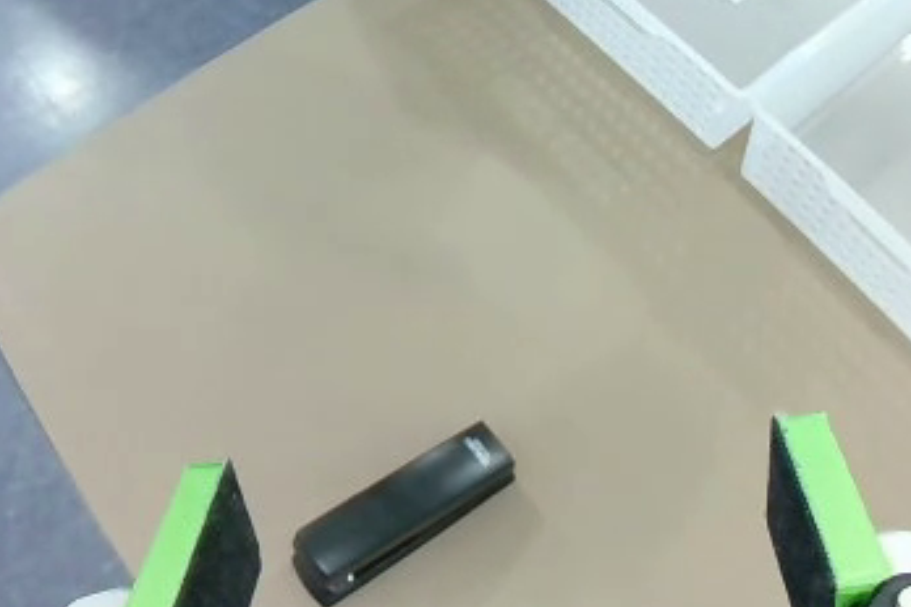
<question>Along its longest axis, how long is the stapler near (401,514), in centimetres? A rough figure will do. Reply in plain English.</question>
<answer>Roughly 12cm.</answer>
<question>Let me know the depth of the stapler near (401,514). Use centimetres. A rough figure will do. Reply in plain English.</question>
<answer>The stapler near (401,514) sits about 43cm away.</answer>
